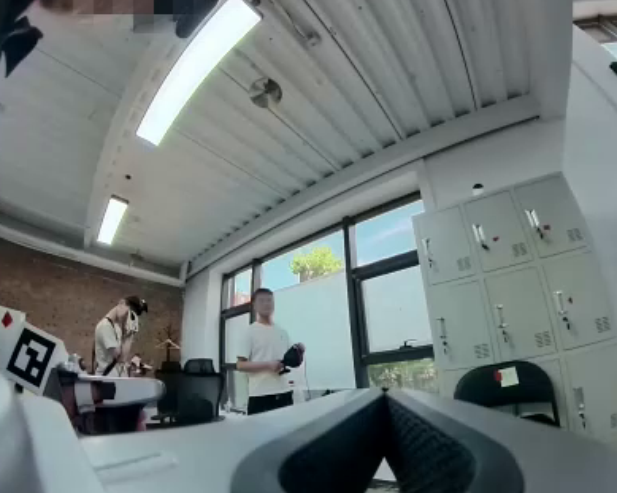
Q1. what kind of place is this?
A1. It looks like an indoor workspace or office with big windows, grey lockers and a corrugated ceiling.

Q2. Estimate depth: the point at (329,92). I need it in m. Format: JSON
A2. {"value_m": 1.76}

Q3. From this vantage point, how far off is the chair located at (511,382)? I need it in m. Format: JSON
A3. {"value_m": 0.66}

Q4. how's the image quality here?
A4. The room is bright enough to make out, but the image is soft and low in detail, with wide-angle distortion.

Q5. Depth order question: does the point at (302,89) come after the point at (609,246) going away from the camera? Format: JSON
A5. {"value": true}

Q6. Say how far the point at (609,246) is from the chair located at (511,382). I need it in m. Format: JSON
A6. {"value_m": 1.14}

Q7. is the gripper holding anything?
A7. nothing that I can see

